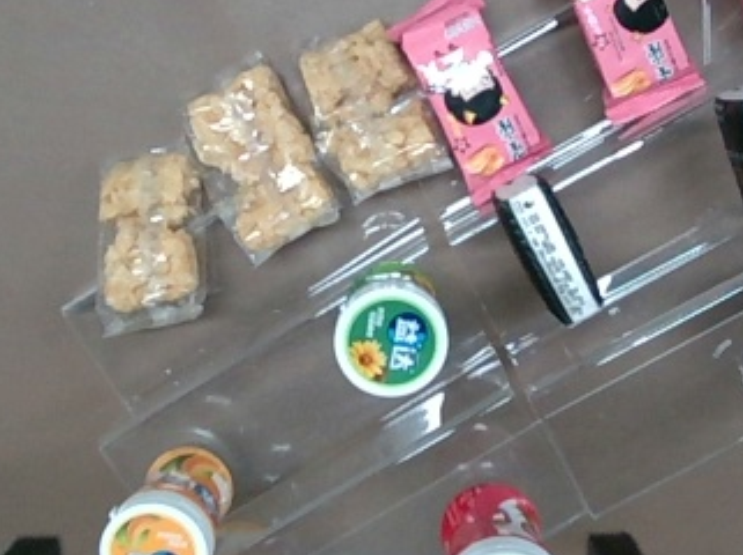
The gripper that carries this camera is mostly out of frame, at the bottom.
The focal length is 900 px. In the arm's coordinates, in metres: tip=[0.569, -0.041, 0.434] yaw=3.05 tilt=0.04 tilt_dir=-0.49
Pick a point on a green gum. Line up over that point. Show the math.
Green gum: pixel (394, 336)
Going straight down, the gripper lands at: (396, 283)
Error right in the picture ≈ -0.002 m
Error up in the picture ≈ -0.026 m
Picture right, in the arm's axes = (cos(yaw), sin(yaw)) = (cos(3.05), sin(3.05)) = (-0.996, 0.091)
Picture up, in the arm's axes = (-sin(yaw), cos(yaw)) = (-0.091, -0.996)
Move = error right × picture right + error up × picture up = -0.002 × (-0.996, 0.091) + (-0.026) × (-0.091, -0.996) = (0.004, 0.026) m
Goal = tip + move = (0.569, -0.041) + (0.004, 0.026) = (0.573, -0.015) m
Length of the move = √(0.004² + 0.026²) = 0.026 m
Lined up before moving (within 0.02 m)? 0.026 ≥ 0.02, so no
